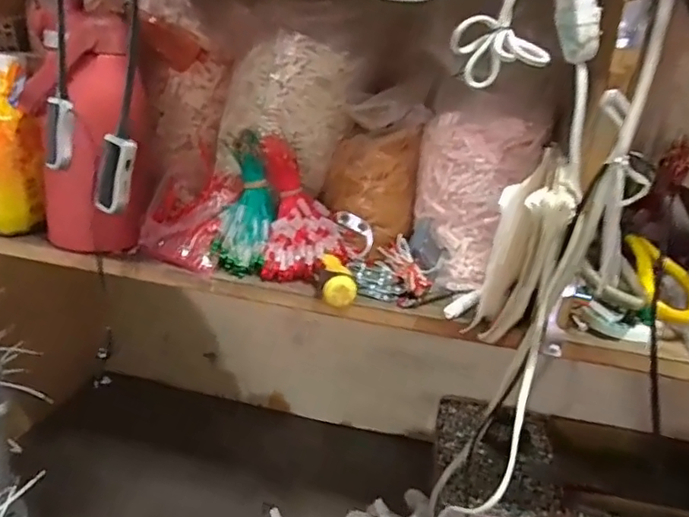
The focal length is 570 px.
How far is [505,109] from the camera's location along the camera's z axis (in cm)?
51.1

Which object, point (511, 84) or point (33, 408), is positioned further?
point (33, 408)

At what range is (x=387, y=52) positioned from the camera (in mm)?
599

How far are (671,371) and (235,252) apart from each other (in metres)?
0.37

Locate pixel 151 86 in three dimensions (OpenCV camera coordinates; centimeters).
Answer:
(-19.0, -16.9, 55.7)

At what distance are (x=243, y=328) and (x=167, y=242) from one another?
29.8 cm

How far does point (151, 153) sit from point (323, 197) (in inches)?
7.14

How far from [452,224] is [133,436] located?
0.56 m

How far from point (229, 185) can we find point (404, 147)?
0.561 ft

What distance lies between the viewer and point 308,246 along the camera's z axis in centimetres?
51.6

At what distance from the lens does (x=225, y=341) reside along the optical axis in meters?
0.81

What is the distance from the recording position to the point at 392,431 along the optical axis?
78.7cm

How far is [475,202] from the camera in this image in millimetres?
521

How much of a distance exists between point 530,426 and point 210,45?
0.58 metres

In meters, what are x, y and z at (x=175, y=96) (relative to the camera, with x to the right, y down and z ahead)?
(-0.169, -0.161, 0.565)

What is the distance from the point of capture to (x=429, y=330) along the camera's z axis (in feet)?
1.55

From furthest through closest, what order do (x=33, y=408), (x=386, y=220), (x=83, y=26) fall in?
1. (x=33, y=408)
2. (x=386, y=220)
3. (x=83, y=26)

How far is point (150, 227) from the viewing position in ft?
1.70

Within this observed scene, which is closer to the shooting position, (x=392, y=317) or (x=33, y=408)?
(x=392, y=317)

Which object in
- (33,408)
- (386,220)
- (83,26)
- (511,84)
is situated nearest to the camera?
(83,26)

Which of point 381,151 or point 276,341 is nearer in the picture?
point 381,151

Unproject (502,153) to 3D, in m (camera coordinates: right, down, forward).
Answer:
(0.137, -0.091, 0.508)

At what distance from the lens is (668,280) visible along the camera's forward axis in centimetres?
54.4
